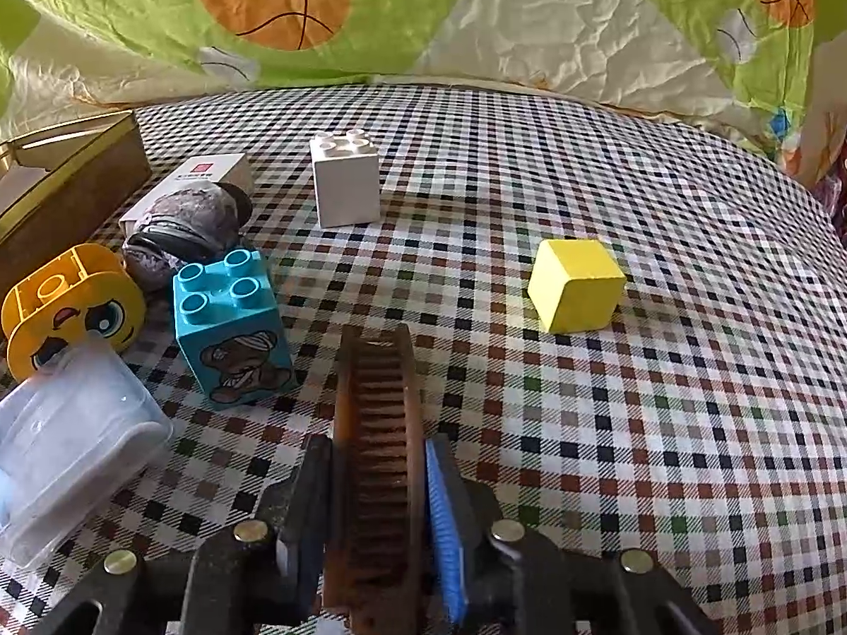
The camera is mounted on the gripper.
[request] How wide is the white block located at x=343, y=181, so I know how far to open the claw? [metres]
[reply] 0.032 metres
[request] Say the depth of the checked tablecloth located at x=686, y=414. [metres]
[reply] 0.131 metres
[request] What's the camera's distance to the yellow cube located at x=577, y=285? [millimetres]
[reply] 143 millimetres
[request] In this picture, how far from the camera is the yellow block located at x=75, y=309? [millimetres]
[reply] 129 millimetres
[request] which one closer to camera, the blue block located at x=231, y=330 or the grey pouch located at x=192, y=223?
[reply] The blue block
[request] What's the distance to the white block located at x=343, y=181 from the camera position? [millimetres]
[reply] 197 millimetres
